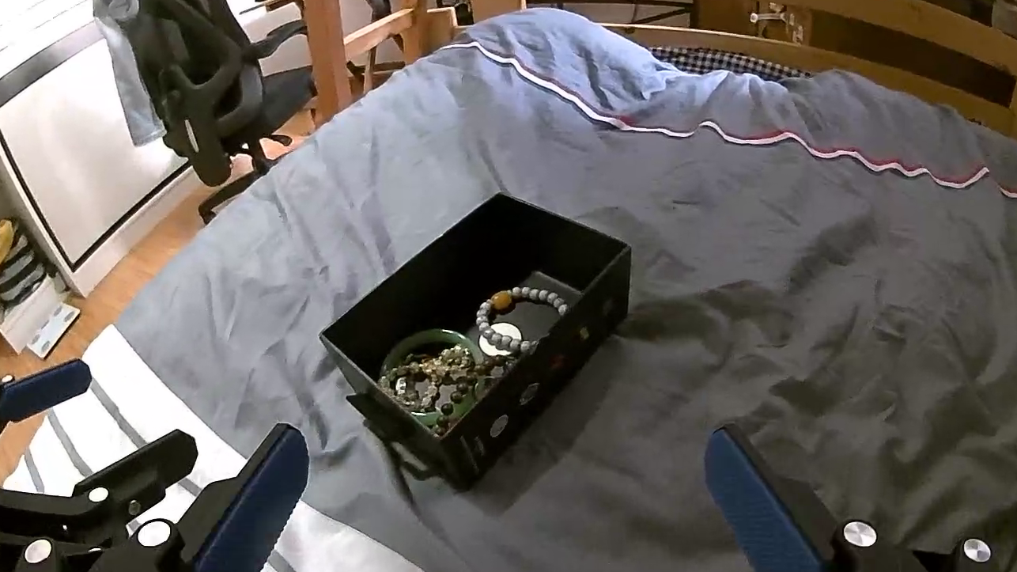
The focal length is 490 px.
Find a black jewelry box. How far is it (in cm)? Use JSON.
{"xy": [506, 244], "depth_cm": 38.8}
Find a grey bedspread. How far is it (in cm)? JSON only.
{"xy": [901, 294], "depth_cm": 29.0}
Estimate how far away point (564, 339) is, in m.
0.29
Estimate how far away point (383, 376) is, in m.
0.33
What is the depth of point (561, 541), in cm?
23.8
